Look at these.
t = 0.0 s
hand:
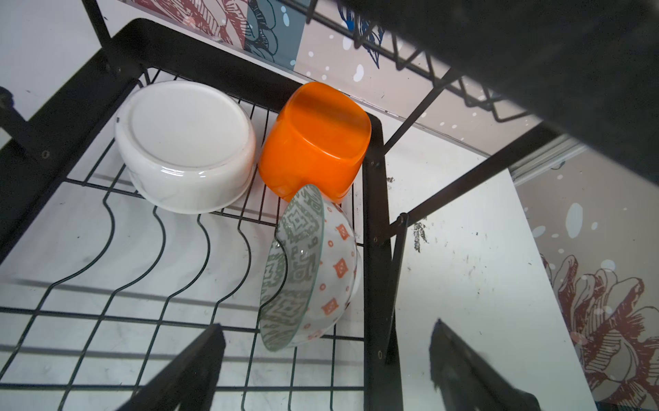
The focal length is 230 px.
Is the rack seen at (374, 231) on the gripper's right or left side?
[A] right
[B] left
[A] right
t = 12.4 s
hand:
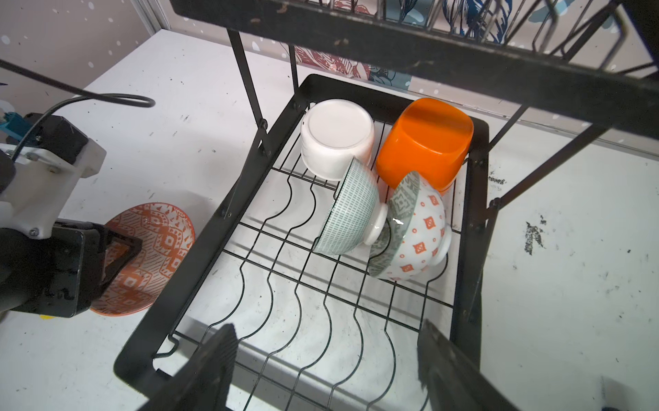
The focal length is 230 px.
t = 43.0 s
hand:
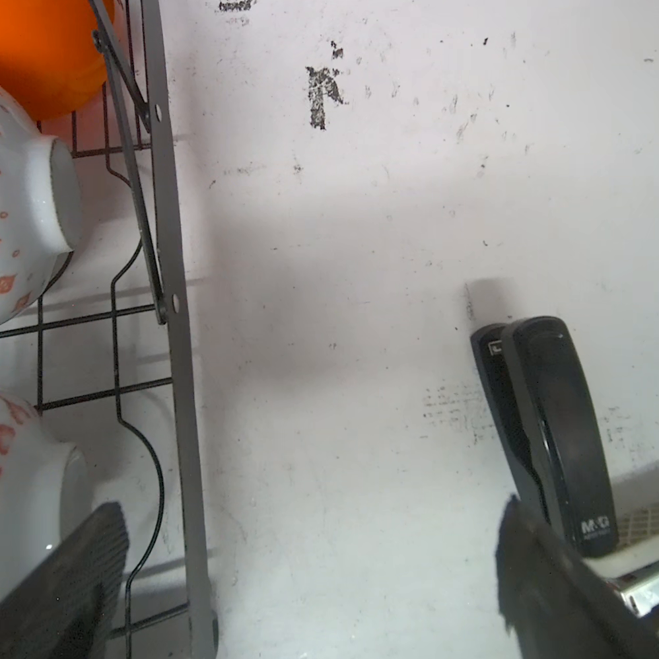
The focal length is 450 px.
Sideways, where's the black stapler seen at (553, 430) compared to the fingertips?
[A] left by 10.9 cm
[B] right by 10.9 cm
[B] right by 10.9 cm
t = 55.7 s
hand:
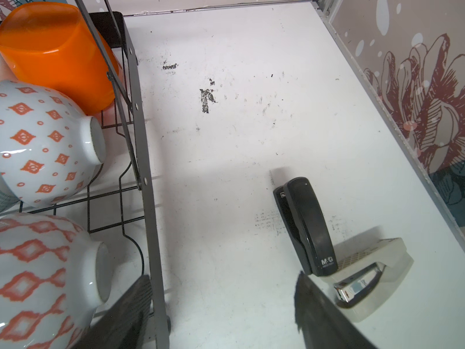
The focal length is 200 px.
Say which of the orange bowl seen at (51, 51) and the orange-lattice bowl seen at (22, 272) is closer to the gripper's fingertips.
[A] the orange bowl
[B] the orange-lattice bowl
[B] the orange-lattice bowl
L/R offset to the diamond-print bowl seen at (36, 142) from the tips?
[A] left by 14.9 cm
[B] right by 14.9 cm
[A] left by 14.9 cm
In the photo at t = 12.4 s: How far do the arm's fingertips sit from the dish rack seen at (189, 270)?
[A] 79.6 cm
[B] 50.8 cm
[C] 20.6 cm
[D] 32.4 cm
[C] 20.6 cm
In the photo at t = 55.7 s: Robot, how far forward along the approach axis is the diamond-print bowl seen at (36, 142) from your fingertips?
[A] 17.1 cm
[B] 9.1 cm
[B] 9.1 cm
